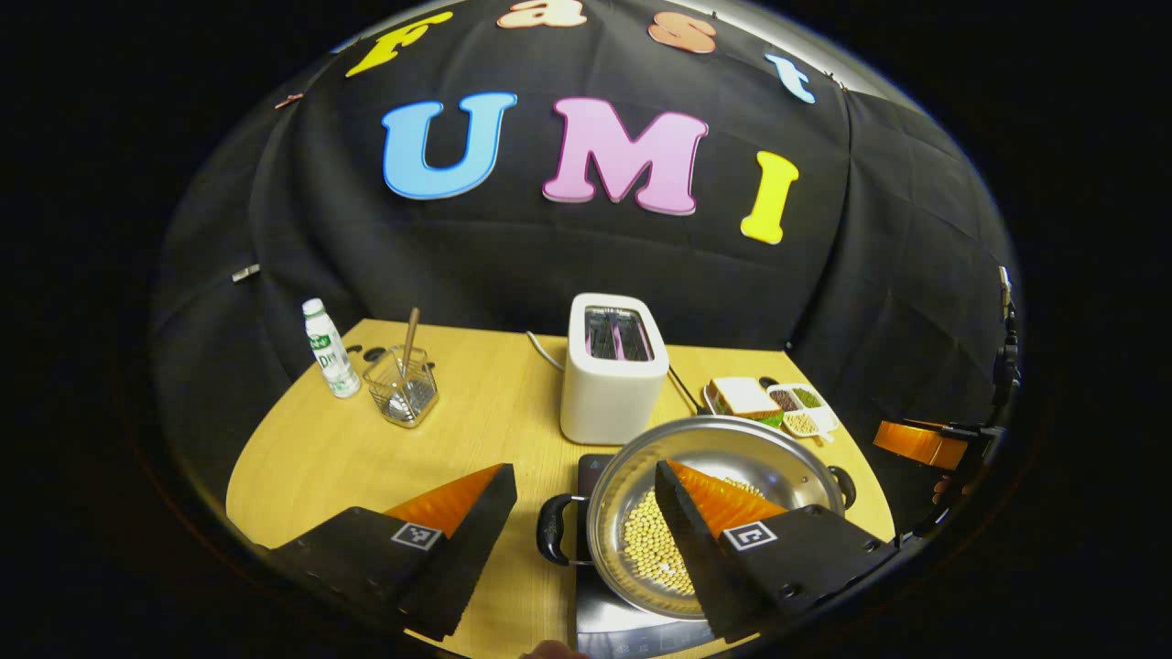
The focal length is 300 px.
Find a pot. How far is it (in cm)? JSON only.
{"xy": [726, 445], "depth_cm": 29.0}
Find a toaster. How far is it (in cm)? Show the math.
Location: (620, 355)
Edges: (565, 366), (665, 375)
Apparent size = √((665 - 565)² + (375 - 366)²) = 100 px
Real size ≈ 11.9 cm
Distance from the camera = focal length · real size / apparent size = 300 · 11.9 / 100 = 35.7 cm
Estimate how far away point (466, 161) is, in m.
0.52
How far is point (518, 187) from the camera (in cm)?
58.1
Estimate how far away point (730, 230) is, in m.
0.70
